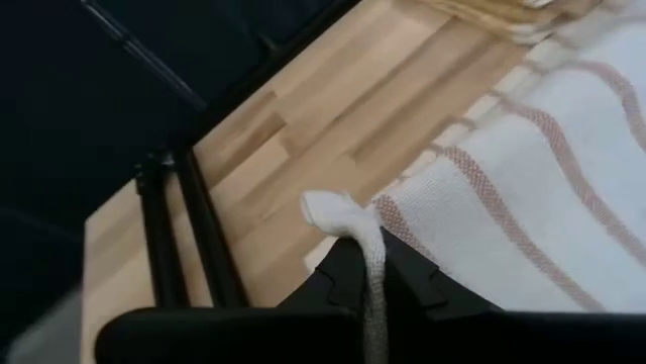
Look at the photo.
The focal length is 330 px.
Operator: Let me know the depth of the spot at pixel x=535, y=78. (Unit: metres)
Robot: Close to 0.244 metres.
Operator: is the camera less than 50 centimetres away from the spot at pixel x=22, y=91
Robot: No
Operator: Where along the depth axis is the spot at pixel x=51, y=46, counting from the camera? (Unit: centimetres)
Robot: I'd estimate 104.4 centimetres.
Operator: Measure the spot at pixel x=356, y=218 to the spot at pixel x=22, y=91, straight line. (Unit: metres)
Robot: Straight line: 1.439 metres.
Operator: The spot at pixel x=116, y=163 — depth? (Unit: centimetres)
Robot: The spot at pixel x=116, y=163 sits about 134.8 centimetres away.
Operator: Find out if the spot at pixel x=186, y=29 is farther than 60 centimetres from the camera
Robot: Yes
